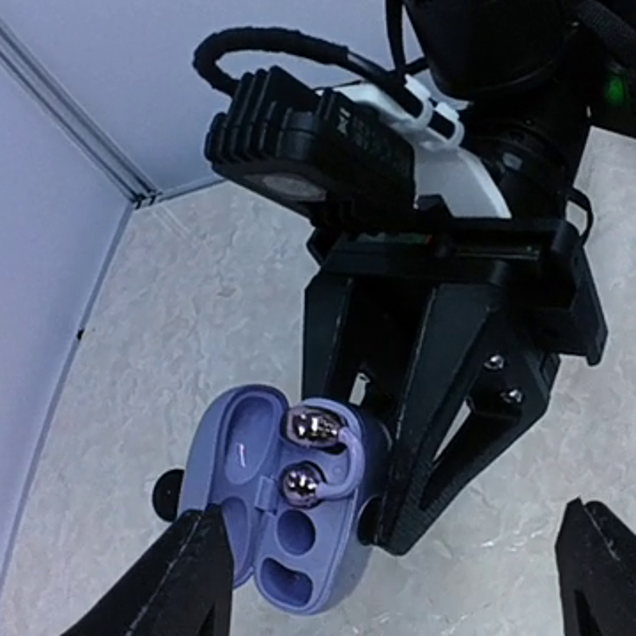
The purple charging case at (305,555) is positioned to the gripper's left.
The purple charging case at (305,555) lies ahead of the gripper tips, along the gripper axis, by 3.4 cm.
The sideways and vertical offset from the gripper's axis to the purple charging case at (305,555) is 2.2 cm to the left and 5.7 cm down.
